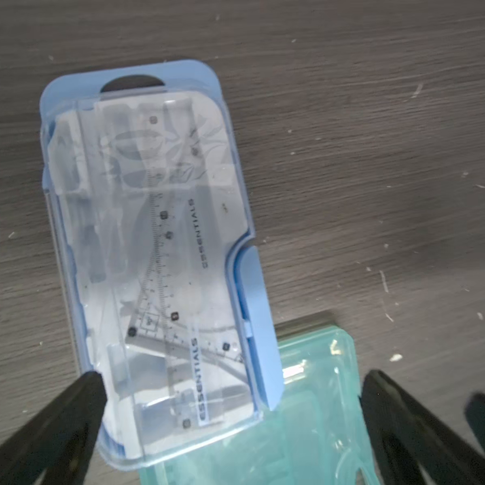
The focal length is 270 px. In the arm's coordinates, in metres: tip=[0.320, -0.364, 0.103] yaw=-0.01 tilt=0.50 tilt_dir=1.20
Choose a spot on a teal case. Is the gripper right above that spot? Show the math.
Teal case: at (315, 399)
Spot straight below the gripper: (207, 337)
Gap right in the picture ≈ 0.083 m
Gap up in the picture ≈ -0.059 m
Picture right, in the arm's axes = (cos(yaw), sin(yaw)) = (cos(-0.01), sin(-0.01)) = (1.000, -0.010)
Picture up, in the arm's axes = (-sin(yaw), cos(yaw)) = (0.010, 1.000)
Move = gap right × picture right + gap up × picture up = 0.083 × (1.000, -0.010) + (-0.059) × (0.010, 1.000) = (0.082, -0.060) m
Goal = tip + move = (0.320, -0.364) + (0.082, -0.060) = (0.402, -0.424) m
Distance to move = √(0.082² + (-0.060)²) = 0.102 m
Lined up (within 0.02 m)? 0.102 ≥ 0.02, so no
